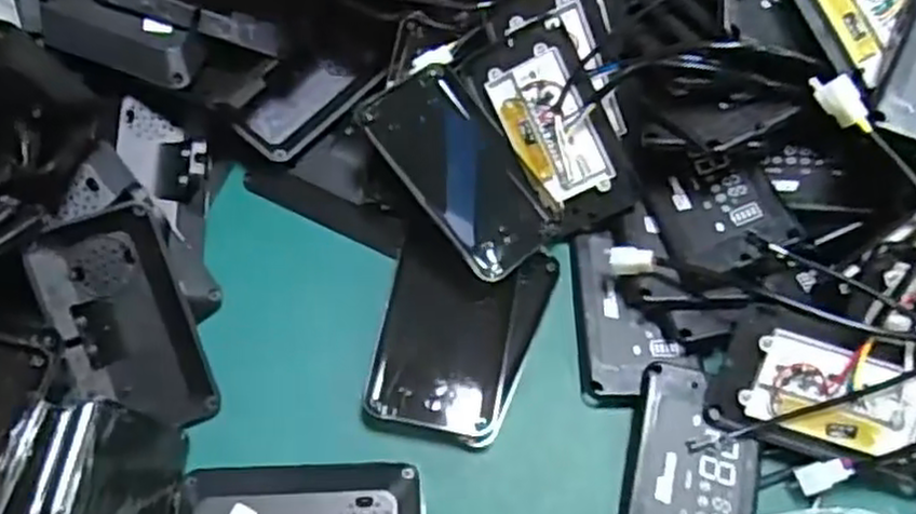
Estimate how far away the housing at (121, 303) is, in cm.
55.7
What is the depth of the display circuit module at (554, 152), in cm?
61.9
